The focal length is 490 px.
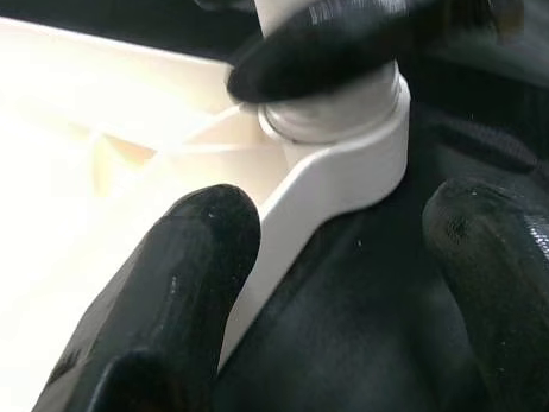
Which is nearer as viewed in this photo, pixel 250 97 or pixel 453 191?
pixel 453 191

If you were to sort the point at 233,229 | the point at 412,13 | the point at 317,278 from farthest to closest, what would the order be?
the point at 317,278 > the point at 412,13 > the point at 233,229

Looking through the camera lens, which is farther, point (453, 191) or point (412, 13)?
point (412, 13)

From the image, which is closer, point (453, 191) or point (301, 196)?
point (453, 191)

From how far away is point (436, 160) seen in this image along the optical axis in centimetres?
17.0

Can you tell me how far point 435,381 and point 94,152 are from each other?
0.164m

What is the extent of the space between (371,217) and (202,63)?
0.305 ft

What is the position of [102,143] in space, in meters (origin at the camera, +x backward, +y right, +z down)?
(-0.214, -0.075, -0.028)

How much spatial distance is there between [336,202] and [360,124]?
0.095 feet

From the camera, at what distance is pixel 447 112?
0.181 metres

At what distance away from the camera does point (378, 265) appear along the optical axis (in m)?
0.147

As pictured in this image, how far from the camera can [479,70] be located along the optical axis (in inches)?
7.50

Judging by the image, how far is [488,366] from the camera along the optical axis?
0.077 metres

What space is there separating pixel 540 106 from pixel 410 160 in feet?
0.177

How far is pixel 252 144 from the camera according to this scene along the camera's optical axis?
17.6 centimetres

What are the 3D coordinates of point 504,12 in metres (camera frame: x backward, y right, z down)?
(-0.123, 0.061, -0.052)

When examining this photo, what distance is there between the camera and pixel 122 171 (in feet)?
0.662

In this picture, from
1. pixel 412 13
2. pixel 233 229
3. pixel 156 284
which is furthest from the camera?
pixel 412 13

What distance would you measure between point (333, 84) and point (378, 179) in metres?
0.047

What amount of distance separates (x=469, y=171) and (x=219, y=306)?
0.121 metres

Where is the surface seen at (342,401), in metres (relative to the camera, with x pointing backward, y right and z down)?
(-0.124, 0.017, 0.049)

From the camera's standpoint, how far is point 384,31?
4.58 inches

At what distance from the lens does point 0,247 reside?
200 mm
